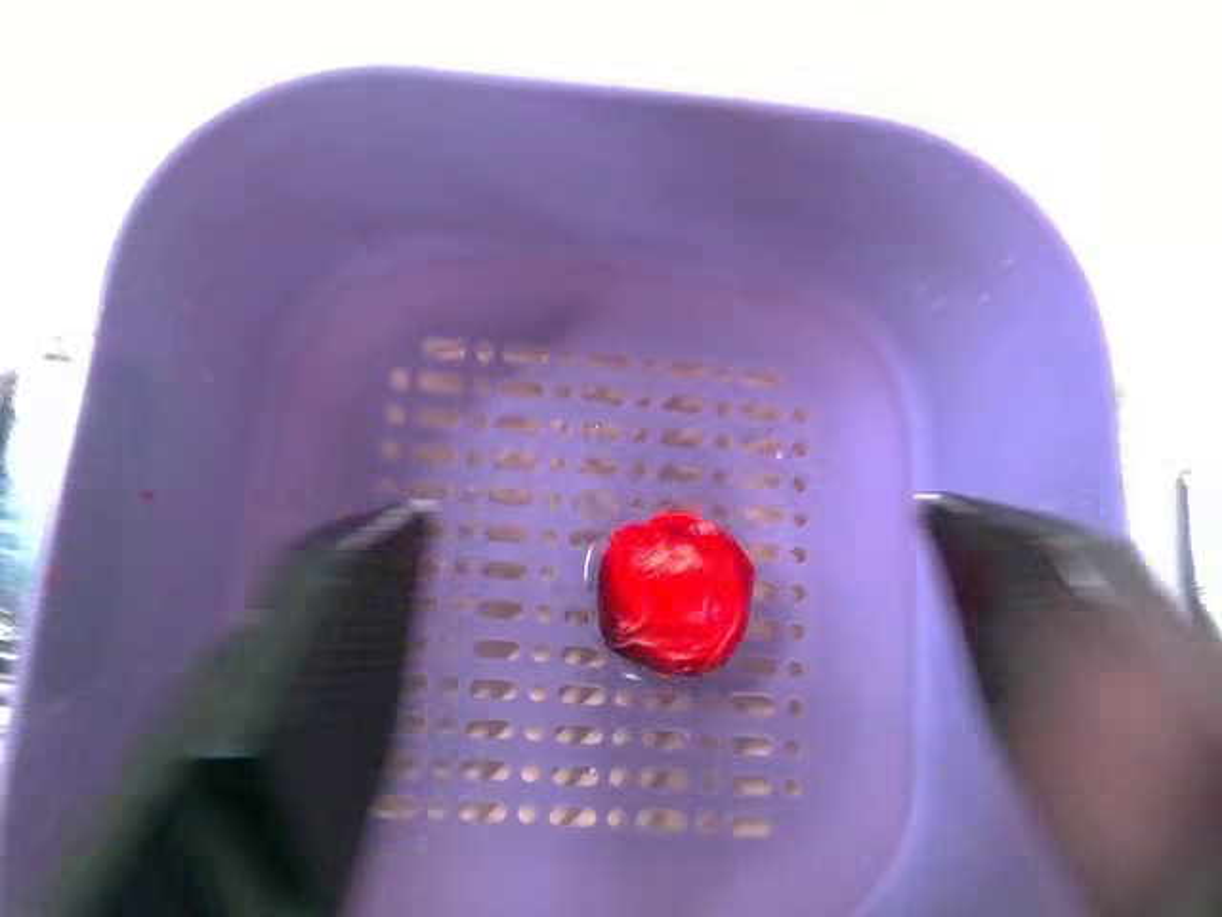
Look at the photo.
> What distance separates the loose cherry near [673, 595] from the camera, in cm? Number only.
14.3
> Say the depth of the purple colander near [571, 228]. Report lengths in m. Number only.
0.153
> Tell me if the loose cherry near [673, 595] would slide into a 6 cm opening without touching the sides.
yep
